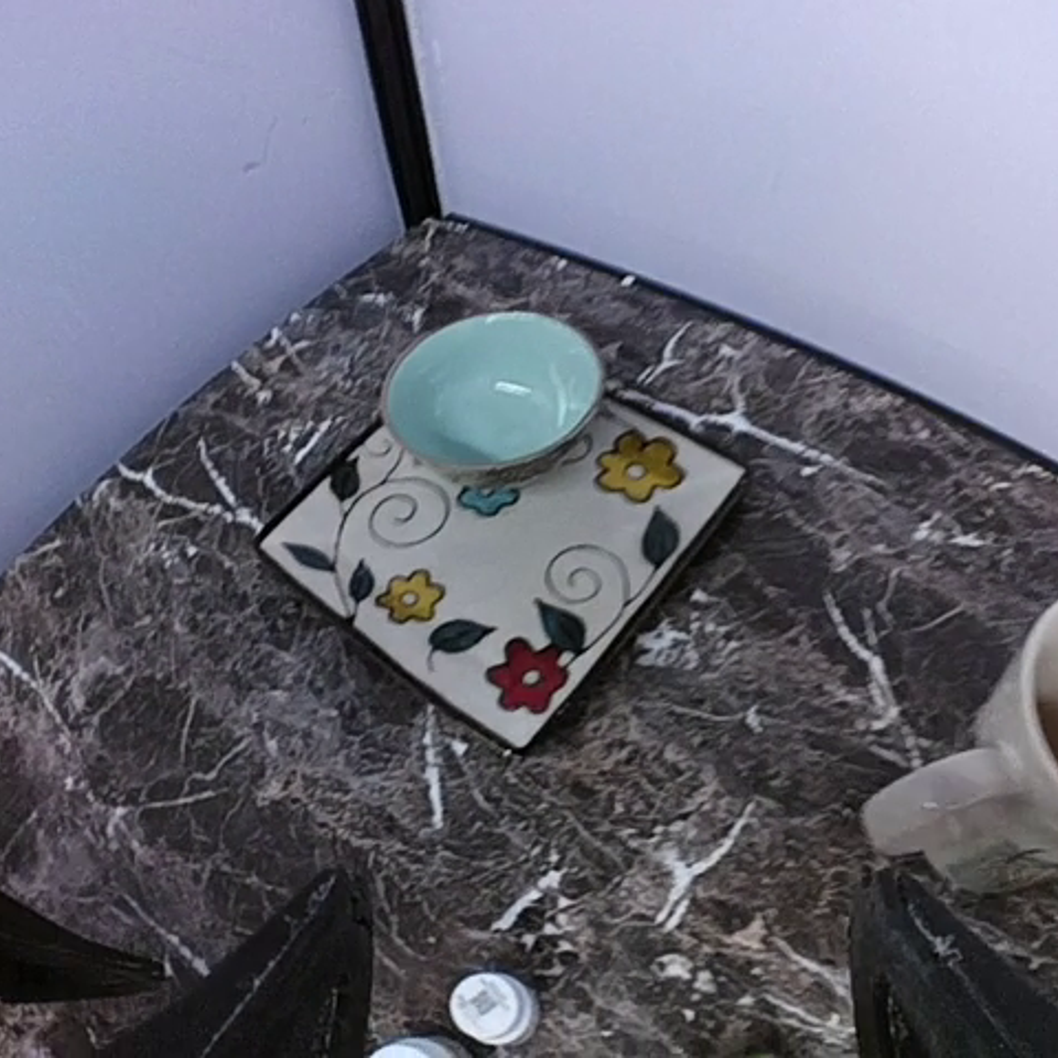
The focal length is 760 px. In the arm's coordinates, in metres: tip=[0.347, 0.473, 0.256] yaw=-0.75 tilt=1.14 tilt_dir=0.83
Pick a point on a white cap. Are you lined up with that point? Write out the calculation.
White cap: at (492, 1008)
Going straight down, the gripper lands at: (626, 1012)
Error right in the picture ≈ -0.048 m
Error up in the picture ≈ -0.003 m
Picture right, in the arm's axes = (cos(yaw), sin(yaw)) = (cos(-0.75), sin(-0.75)) = (0.732, -0.682)
Picture up, in the arm's axes = (-sin(yaw), cos(yaw)) = (0.682, 0.732)
Move = error right · picture right + error up · picture up = -0.048 · (0.732, -0.682) + (-0.003) · (0.682, 0.732) = (-0.037, 0.031) m
New position = tip + move = (0.347, 0.473) + (-0.037, 0.031) = (0.310, 0.504) m
Distance to move = √((-0.037)² + 0.031²) = 0.048 m
Lined up (within 0.02 m)? 0.048 ≥ 0.02, so no
